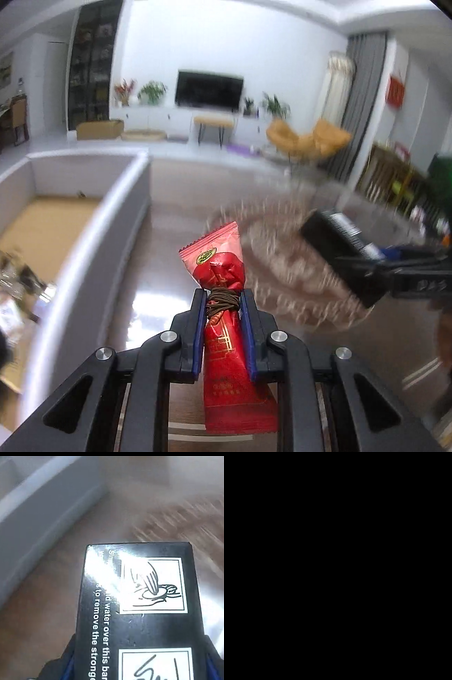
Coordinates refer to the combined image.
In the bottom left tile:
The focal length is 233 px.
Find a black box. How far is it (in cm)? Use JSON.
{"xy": [138, 642], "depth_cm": 9.6}
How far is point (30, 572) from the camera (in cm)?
30.7
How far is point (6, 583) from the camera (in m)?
0.277
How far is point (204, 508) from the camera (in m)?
0.322
